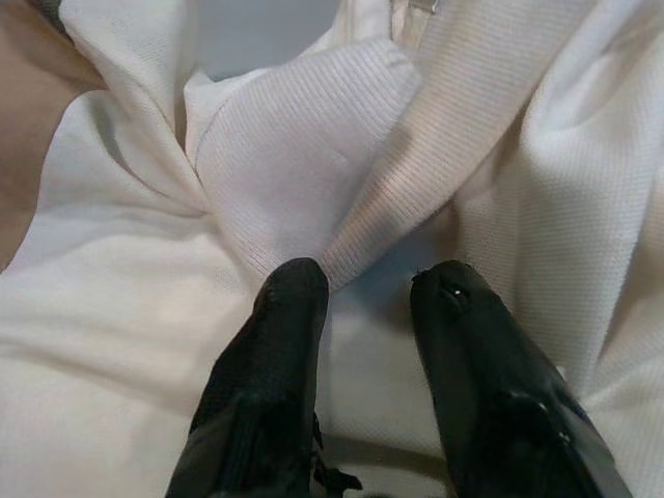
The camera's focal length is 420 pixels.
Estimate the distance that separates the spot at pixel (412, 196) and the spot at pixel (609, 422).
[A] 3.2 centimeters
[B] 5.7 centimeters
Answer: B
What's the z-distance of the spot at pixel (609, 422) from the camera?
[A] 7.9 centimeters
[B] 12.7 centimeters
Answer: A
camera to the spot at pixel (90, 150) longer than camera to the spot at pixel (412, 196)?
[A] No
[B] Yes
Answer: B
